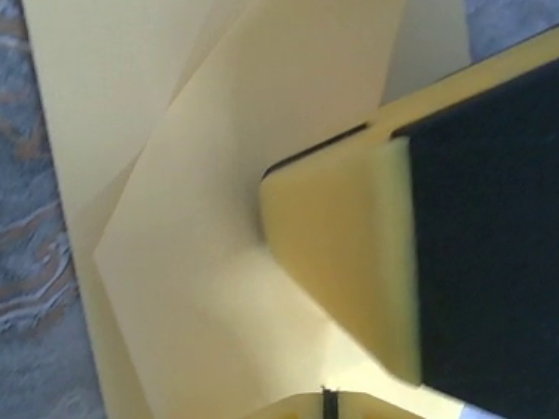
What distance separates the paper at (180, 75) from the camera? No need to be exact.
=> Roughly 4 inches
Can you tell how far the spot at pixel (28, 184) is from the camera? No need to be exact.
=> Roughly 4 inches
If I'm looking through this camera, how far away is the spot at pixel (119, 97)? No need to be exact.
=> Roughly 4 inches
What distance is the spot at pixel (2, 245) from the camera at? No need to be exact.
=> Roughly 4 inches
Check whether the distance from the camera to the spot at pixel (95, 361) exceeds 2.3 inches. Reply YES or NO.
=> YES
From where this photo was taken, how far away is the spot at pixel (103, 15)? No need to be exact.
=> Roughly 4 inches
